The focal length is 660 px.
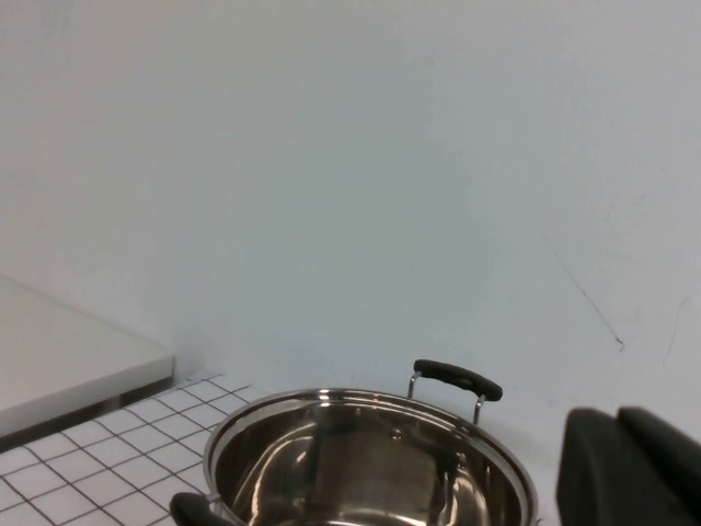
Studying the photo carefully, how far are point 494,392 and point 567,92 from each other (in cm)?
26.2

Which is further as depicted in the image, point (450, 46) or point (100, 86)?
point (100, 86)

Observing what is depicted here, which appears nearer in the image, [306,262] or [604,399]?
[604,399]

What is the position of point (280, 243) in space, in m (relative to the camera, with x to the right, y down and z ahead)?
(-0.079, -0.040, 0.779)

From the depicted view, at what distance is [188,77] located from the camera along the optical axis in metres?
0.81

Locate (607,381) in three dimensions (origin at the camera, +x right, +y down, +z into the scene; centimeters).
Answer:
(23.1, 9.3, 59.7)

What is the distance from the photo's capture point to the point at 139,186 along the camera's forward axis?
89.6cm

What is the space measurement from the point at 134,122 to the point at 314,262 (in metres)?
0.33

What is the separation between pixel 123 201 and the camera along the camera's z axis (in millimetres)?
920

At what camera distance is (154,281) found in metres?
0.92

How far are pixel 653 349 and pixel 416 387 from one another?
24.1 cm

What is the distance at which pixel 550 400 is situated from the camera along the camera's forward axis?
631 mm

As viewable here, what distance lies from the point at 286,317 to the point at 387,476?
29.7cm

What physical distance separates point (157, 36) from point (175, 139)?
0.12 meters

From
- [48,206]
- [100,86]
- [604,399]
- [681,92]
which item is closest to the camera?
[681,92]

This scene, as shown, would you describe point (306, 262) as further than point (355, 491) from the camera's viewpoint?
Yes

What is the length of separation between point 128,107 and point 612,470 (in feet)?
2.90

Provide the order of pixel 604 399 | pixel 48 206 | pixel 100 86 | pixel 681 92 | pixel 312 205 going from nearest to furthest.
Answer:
1. pixel 681 92
2. pixel 604 399
3. pixel 312 205
4. pixel 100 86
5. pixel 48 206

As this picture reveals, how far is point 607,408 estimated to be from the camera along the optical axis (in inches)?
23.69

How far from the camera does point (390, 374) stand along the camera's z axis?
728mm

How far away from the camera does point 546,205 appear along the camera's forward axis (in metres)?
0.60

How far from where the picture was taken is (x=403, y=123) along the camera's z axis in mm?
661

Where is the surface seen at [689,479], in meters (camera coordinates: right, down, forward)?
(0.046, 0.028, 0.091)
